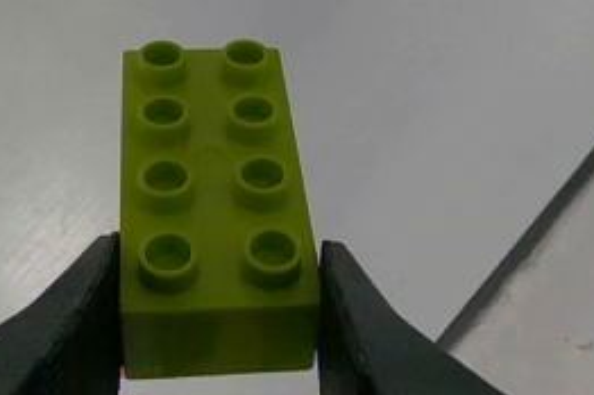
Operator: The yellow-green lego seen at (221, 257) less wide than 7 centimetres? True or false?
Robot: True.
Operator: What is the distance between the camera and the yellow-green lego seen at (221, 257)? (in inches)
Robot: Approximately 5.6 inches.
